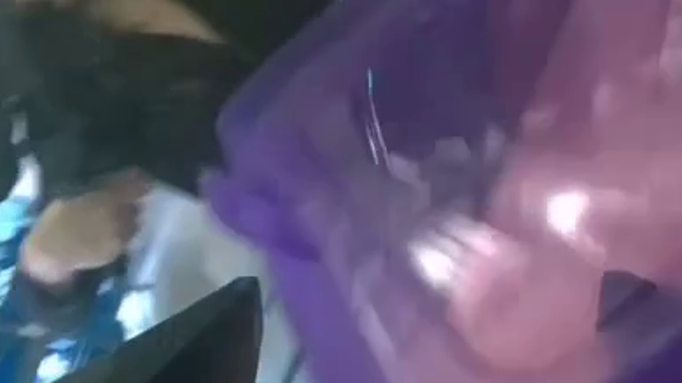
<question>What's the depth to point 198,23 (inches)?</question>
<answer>~26.0 in</answer>
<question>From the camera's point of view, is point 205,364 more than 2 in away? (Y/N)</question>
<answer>Y</answer>
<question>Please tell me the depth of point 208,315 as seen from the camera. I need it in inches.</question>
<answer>~3.5 in</answer>
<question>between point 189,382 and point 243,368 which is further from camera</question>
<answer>point 243,368</answer>
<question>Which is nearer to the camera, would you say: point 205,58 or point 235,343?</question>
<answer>point 235,343</answer>
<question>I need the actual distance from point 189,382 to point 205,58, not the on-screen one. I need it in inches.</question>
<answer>~24.4 in</answer>
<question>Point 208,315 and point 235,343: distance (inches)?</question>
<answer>~0.3 in</answer>
